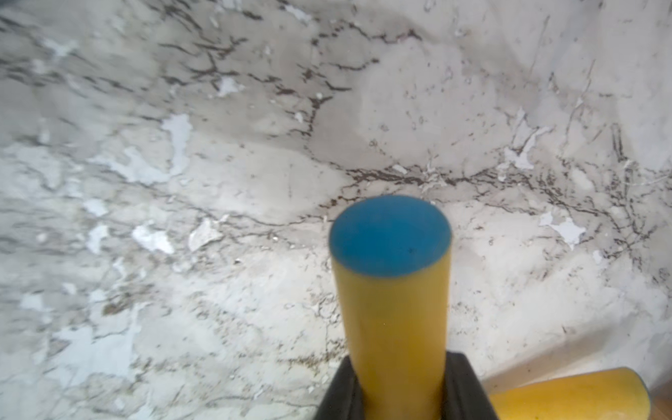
In this image, which is closer: point (245, 175) or point (350, 419)?
(A) point (245, 175)
(B) point (350, 419)
(B)
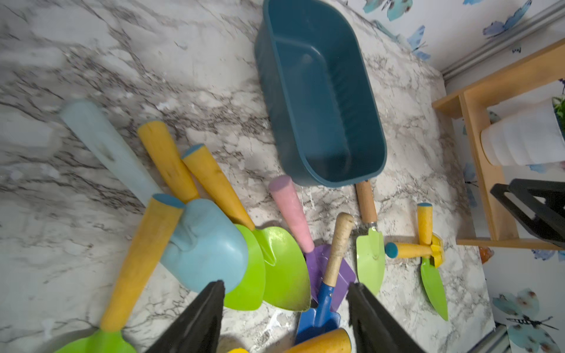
In this image, which is closer: point (329, 25) or point (184, 267)?
(A) point (184, 267)
(B) point (329, 25)
(A)
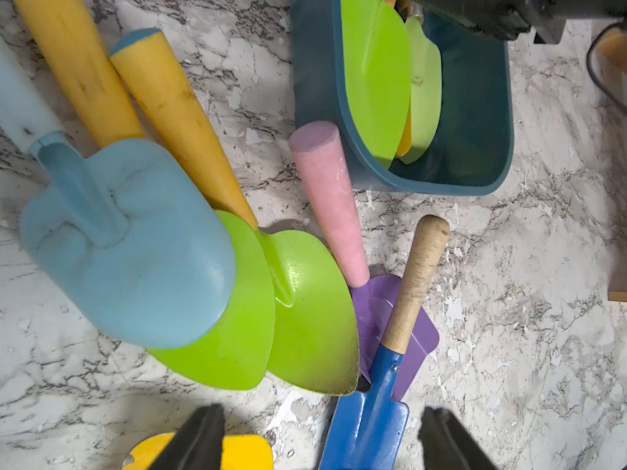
In this image, which is closer: point (598, 156) or point (65, 30)?
(A) point (598, 156)
(B) point (65, 30)
(B)
